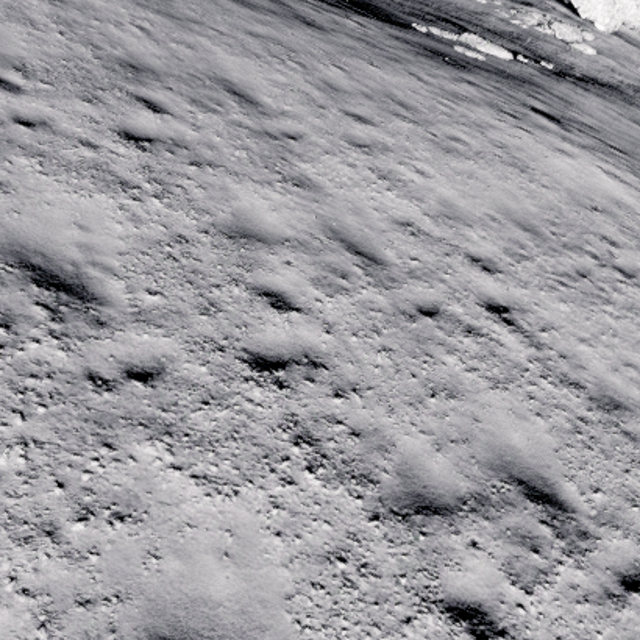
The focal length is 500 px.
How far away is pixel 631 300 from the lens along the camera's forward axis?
32.1ft

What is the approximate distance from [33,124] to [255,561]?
6.20 metres

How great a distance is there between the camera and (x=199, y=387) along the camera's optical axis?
4980 mm

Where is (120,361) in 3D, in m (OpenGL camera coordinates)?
(-1.97, -0.43, -4.84)

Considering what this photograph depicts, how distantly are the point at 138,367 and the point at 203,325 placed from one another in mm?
946

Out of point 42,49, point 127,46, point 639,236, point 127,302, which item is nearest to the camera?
point 127,302

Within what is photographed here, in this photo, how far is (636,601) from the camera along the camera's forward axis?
5.31 meters

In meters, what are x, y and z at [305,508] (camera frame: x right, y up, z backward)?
(-0.14, -1.79, -4.52)

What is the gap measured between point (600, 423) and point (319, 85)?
8.46 meters

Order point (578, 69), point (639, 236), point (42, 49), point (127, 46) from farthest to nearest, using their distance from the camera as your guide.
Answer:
1. point (578, 69)
2. point (639, 236)
3. point (127, 46)
4. point (42, 49)

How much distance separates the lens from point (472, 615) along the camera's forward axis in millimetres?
4444

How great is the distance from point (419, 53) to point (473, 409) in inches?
499

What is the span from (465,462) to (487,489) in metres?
0.37

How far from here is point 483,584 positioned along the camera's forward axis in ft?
15.4

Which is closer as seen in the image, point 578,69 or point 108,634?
point 108,634

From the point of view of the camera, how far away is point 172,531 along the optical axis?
3923 mm

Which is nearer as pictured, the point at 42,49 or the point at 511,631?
the point at 511,631

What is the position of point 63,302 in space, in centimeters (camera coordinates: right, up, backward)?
(-262, 16, -505)

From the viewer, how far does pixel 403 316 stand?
7056 millimetres

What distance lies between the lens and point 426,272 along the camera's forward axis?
7.97m

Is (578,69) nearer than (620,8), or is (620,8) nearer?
(578,69)

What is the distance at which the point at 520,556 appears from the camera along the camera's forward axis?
16.8 feet

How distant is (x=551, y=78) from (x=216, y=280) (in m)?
19.8
